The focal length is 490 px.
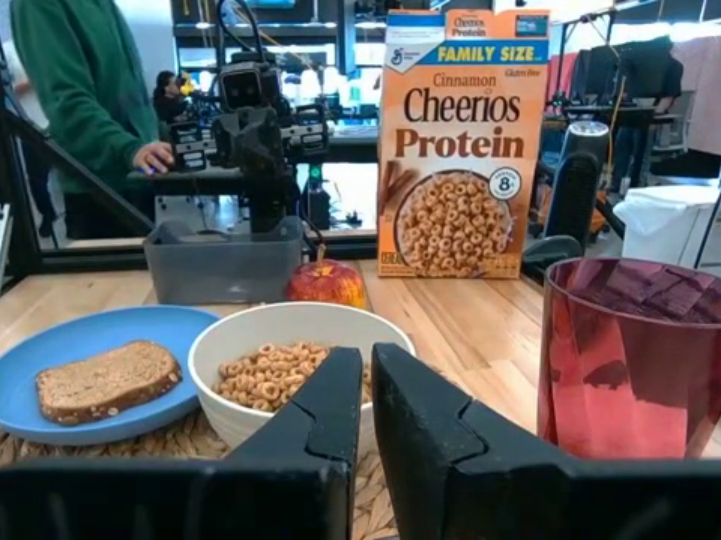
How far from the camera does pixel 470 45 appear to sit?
1.975 ft

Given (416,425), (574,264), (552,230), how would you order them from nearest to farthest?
(416,425), (574,264), (552,230)

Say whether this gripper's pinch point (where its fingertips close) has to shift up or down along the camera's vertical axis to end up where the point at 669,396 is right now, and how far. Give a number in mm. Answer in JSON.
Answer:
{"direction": "down", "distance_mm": 37}

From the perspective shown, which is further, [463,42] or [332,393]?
[463,42]

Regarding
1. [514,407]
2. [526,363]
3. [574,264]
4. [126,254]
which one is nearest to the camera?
[574,264]

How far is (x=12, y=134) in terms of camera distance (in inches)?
24.73

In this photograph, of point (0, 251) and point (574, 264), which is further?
point (0, 251)

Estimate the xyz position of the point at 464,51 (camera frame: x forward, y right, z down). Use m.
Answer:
(0.605, 0.126, -0.267)

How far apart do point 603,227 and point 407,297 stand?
3685 mm

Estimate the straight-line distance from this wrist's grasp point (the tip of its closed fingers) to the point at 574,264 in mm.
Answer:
213

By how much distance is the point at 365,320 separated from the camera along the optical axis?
1.244 ft

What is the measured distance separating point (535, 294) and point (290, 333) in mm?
384

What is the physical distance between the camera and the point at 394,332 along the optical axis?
1.179 ft

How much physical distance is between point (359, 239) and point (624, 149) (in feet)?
15.040

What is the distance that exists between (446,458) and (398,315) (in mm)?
514

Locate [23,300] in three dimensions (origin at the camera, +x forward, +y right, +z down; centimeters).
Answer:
(59.8, -43.9, 4.0)

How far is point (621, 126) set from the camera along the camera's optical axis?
4510 mm

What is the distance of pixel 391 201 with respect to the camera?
2.199 ft

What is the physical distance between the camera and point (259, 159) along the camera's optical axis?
53.3 cm

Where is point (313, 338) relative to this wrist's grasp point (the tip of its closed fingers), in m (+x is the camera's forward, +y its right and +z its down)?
(0.277, -0.041, 0.035)

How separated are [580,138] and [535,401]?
1.384m

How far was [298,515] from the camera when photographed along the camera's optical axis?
0.115ft

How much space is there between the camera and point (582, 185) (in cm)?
158.3

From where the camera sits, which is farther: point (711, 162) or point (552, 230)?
point (711, 162)

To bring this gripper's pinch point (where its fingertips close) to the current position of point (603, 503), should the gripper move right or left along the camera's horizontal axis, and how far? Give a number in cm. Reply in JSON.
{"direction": "right", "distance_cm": 1.6}

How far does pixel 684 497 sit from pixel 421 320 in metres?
0.533

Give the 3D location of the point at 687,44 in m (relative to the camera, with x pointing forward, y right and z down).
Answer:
(4.916, 3.137, -2.177)
